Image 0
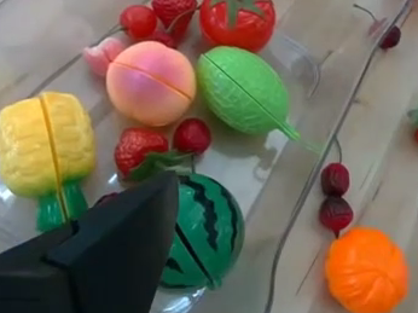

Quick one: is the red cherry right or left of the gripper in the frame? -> right
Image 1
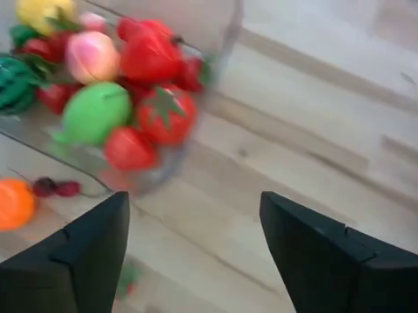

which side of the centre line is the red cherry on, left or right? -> left
